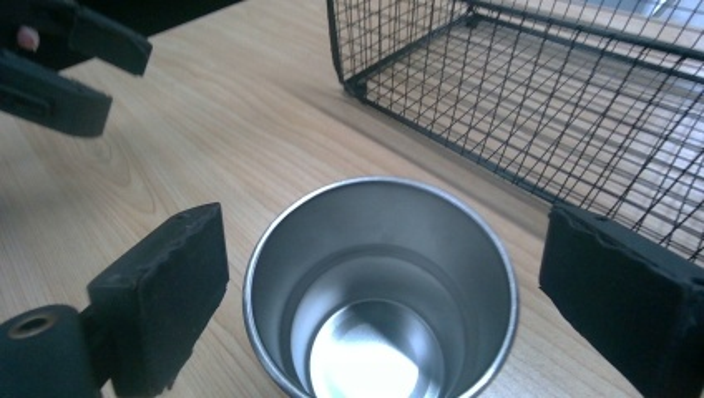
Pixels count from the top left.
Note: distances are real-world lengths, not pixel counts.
<question>Estimate the distance that separates point (399, 173) and point (336, 380). Tell me briefly.</question>
<answer>About 0.139 metres.</answer>
<question>Which one is less deep in the scene, point (336, 380) or point (344, 199)? Tell me briefly.</question>
<answer>Looks like point (344, 199).</answer>
<question>farther from camera: point (180, 267) or point (497, 186)? Tell me briefly.</question>
<answer>That would be point (497, 186).</answer>
<question>Range to point (399, 173)? Tell me briefly.</question>
<answer>Point (399, 173) sits about 0.249 metres away.</answer>
<question>If I drew a straight line from point (653, 300) to point (497, 186), how long would it be? Tell me briefly.</question>
<answer>My estimate is 0.182 metres.</answer>
